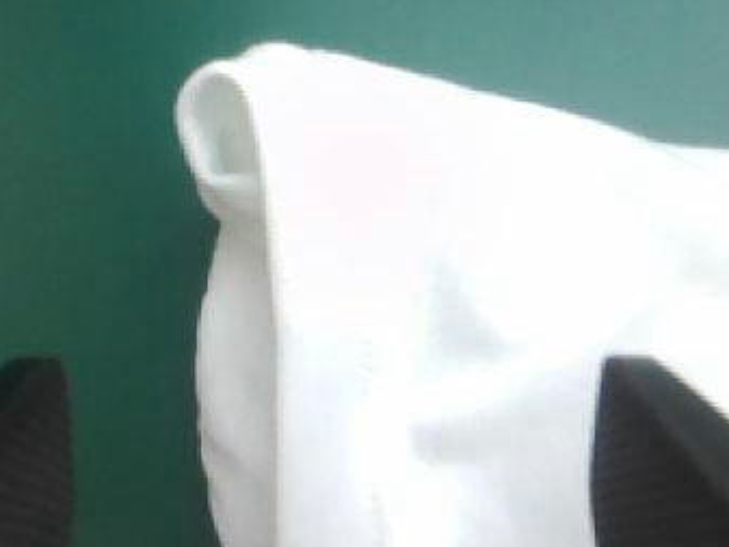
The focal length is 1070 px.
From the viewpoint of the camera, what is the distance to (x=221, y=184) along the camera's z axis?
0.685ft

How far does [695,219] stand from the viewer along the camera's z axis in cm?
20.4

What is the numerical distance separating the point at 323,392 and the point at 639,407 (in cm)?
9.8

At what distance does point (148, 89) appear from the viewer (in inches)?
8.85

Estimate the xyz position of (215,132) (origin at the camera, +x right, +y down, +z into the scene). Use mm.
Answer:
(-31, -29, 216)

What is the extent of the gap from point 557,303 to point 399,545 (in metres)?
0.052

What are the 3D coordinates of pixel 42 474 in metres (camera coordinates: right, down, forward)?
(-0.033, 0.020, 0.110)

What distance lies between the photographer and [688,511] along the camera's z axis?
3.81 inches

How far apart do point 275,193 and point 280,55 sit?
1.39 inches

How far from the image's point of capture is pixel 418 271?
20.4 centimetres

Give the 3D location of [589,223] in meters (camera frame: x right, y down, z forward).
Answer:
(0.043, -0.010, 0.206)

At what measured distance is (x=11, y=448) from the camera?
0.331 feet

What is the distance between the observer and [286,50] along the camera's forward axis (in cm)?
22.0

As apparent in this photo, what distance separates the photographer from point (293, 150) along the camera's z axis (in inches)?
8.09

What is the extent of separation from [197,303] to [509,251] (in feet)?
0.203

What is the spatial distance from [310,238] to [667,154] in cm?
7.1

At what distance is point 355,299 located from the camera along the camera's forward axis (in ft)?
0.662

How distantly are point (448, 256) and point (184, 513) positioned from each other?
0.225 feet
